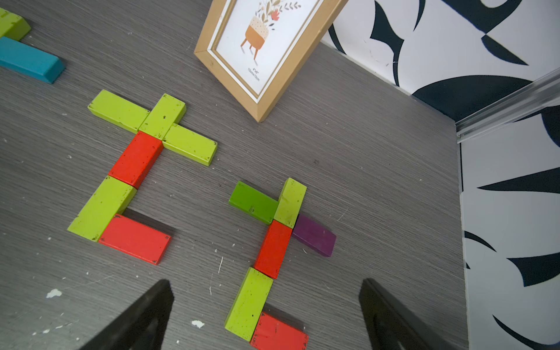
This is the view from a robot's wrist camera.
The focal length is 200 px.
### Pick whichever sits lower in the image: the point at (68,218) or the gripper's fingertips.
the gripper's fingertips

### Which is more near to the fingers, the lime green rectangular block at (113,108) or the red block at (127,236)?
red block

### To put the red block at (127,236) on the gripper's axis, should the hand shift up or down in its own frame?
down

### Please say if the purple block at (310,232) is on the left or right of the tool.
right

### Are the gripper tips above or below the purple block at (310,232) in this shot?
below

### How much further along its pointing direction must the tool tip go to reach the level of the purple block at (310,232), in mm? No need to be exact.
135

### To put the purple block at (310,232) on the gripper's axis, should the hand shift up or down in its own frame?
down

